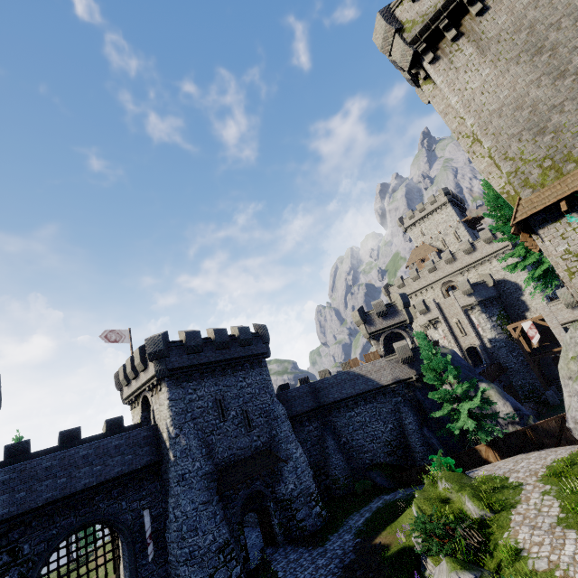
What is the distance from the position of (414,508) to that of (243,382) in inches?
612

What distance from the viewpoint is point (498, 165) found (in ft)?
43.0

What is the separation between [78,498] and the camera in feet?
59.5

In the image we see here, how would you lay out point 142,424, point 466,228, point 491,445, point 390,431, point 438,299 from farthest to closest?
1. point 466,228
2. point 438,299
3. point 390,431
4. point 142,424
5. point 491,445

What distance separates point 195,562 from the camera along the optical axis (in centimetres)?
1744

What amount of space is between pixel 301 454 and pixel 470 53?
2931 cm

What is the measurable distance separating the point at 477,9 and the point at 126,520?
3520cm

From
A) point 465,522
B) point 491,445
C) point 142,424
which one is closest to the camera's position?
point 465,522

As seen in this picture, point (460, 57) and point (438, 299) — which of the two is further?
point (438, 299)

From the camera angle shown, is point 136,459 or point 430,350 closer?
point 136,459

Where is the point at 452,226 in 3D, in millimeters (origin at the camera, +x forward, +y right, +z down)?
(58125, 32968, -12624)

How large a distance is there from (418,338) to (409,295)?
28.2 m

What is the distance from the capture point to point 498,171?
13.9 m

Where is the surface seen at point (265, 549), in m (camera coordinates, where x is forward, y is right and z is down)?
(21.70, -1.80, 19.57)

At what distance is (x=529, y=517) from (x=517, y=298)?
37.9 metres

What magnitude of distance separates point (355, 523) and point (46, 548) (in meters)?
19.5

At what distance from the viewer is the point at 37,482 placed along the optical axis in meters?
17.3

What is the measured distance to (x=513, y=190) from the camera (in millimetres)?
12789

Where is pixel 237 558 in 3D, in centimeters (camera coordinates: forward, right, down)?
(1902, -342, 1774)

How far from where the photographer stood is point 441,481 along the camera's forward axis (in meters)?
16.2

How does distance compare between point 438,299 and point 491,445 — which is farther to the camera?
point 438,299

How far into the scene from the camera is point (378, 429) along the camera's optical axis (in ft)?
95.6

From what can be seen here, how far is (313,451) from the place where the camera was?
2909cm
